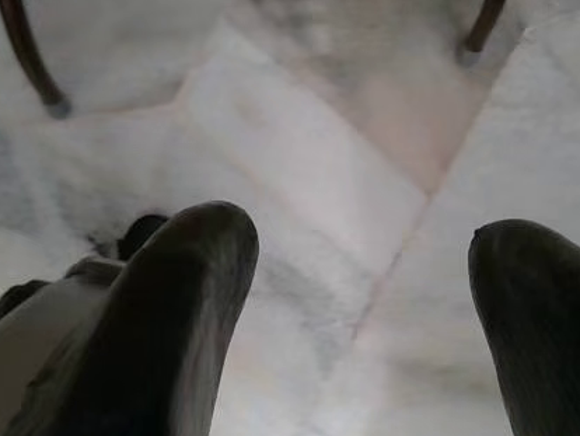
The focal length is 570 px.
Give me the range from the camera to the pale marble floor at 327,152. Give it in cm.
62.4 cm.
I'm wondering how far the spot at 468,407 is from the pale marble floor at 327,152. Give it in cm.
34.7 cm.
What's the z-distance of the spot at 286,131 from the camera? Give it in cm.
61.9 cm.
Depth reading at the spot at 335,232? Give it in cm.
63.2 cm.
